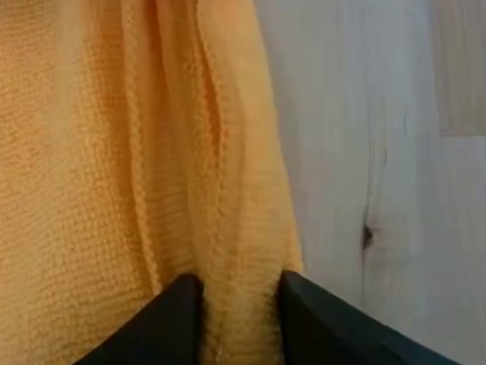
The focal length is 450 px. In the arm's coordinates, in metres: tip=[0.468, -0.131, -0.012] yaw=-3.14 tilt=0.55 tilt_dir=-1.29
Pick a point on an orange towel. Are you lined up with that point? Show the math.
Orange towel: pixel (235, 287)
Where the gripper would land: (235, 294)
Offset right in the picture ≈ 0.001 m
Offset up in the picture ≈ 0.002 m
Picture right, in the arm's axes = (cos(yaw), sin(yaw)) = (cos(-3.14), sin(-3.14)) = (-1.000, -0.002)
Picture up, in the arm's axes = (-sin(yaw), cos(yaw)) = (0.002, -1.000)
Move = offset right × picture right + offset up × picture up = 0.001 × (-1.000, -0.002) + 0.002 × (0.002, -1.000) = (-0.001, -0.002) m
Goal = tip + move = (0.468, -0.131) + (-0.001, -0.002) = (0.467, -0.133) m
Length of the move = √((-0.001)² + (-0.002)²) = 0.002 m
Lined up (within 0.02 m)? 0.002 < 0.02, so yes
